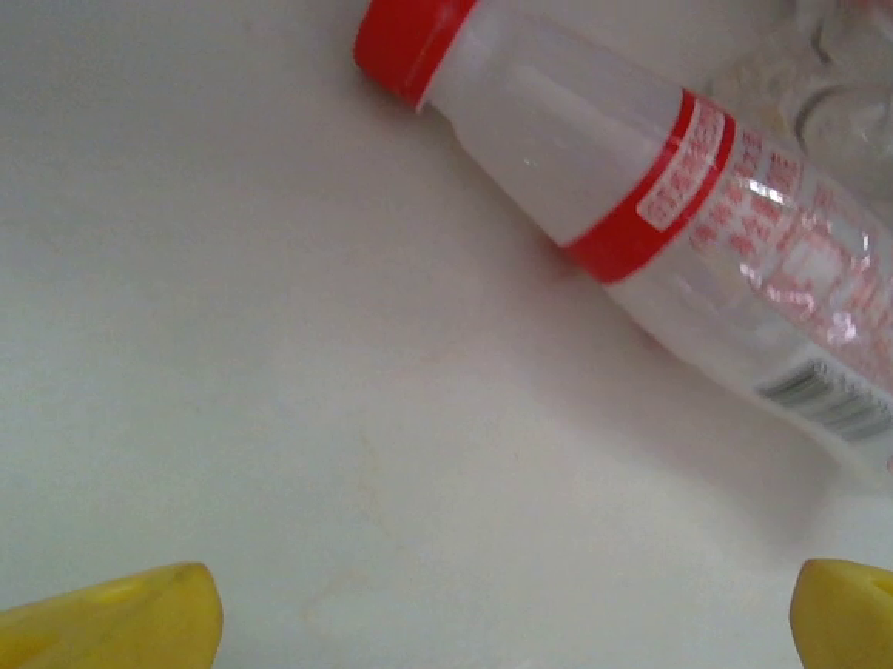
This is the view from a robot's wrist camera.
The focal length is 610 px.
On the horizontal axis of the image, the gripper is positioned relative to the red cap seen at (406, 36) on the right.
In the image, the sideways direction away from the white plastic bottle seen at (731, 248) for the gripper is left.
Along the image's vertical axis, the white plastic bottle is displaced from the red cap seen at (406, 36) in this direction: down.
